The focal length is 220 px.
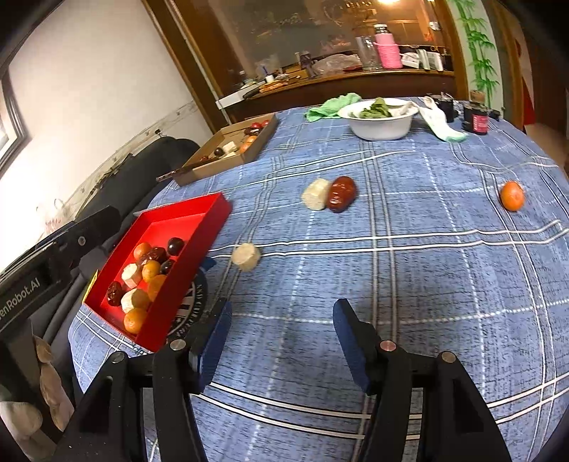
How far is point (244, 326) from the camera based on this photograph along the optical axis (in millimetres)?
182

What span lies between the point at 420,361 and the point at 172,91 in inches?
74.67

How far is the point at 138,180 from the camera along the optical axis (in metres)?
1.046

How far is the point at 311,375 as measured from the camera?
0.134m

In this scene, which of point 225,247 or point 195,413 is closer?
point 195,413

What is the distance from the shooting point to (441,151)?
0.241 meters

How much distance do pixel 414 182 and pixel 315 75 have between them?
844 millimetres

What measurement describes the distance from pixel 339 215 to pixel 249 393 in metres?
0.198

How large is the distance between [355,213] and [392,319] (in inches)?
4.96

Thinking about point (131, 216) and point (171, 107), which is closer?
point (131, 216)

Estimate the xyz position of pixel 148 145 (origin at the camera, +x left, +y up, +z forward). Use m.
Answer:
(0.880, 0.658, 1.139)

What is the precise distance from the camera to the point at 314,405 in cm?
11.7

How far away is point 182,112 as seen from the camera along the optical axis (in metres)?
1.330

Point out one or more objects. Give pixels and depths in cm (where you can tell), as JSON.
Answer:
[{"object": "red date", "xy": [342, 193], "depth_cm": 22.8}, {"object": "green cloth", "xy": [332, 106], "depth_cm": 48.6}, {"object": "lone orange", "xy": [512, 195]}, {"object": "loose pale chunk", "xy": [245, 256], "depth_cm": 22.0}]

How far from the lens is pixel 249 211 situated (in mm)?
308

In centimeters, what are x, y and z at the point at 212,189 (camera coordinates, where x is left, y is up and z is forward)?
(13.6, 11.2, 41.1)

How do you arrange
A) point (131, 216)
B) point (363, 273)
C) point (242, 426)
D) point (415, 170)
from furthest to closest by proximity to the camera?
1. point (131, 216)
2. point (415, 170)
3. point (363, 273)
4. point (242, 426)

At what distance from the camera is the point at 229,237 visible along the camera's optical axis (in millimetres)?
282
